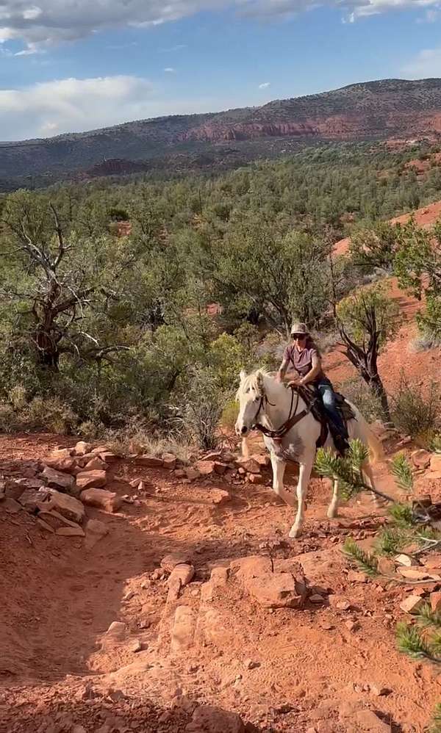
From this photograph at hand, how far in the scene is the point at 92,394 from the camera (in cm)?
1112

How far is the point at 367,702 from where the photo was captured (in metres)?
3.73

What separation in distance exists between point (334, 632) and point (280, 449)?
280 cm

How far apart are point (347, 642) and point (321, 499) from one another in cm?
387

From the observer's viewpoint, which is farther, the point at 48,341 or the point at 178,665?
the point at 48,341

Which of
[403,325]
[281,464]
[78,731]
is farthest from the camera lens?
[403,325]

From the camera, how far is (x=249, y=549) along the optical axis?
6164 millimetres

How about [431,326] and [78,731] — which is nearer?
[78,731]

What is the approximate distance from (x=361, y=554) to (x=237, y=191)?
215ft

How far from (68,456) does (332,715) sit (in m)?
5.59

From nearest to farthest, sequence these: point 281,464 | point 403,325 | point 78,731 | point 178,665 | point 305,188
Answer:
point 78,731, point 178,665, point 281,464, point 403,325, point 305,188

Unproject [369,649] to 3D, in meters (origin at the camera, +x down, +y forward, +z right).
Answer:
(2.21, 4.23, 1.16)

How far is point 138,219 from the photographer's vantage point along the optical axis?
43.3 meters

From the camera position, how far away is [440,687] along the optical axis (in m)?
3.88

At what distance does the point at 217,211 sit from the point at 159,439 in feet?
139

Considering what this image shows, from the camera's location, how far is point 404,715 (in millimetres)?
3633

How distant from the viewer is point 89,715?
3391mm

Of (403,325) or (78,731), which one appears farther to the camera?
(403,325)

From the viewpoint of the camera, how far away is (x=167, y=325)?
72.9 ft

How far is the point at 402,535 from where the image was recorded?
3.21m

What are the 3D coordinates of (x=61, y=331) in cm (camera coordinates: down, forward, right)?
(-75, 1169, -343)

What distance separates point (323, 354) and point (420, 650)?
20.0 meters

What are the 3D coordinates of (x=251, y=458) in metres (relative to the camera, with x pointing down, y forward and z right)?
(1.47, 8.66, 0.50)
